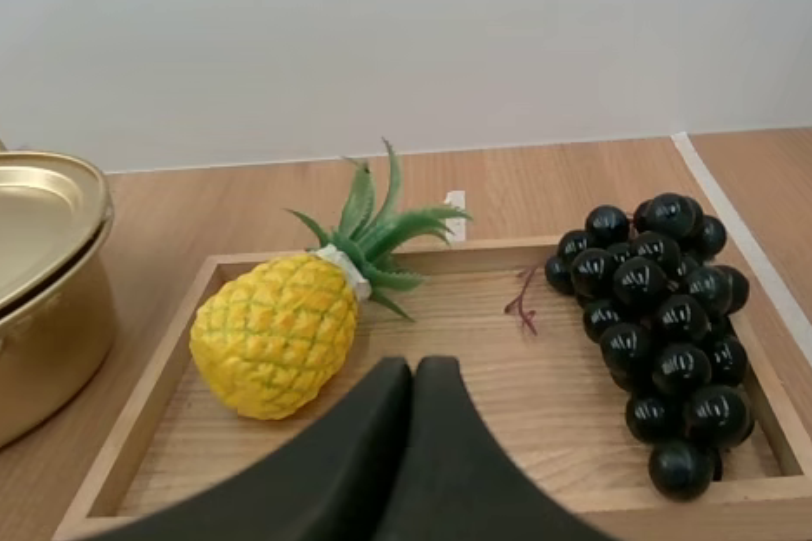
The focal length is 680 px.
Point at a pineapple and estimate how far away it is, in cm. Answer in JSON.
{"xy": [273, 332], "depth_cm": 24.9}
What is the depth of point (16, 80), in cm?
45.3
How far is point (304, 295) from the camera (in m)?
0.262
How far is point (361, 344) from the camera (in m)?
0.313
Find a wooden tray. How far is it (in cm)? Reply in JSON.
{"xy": [547, 397], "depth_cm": 28.1}
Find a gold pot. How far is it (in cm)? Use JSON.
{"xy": [23, 219], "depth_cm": 30.5}
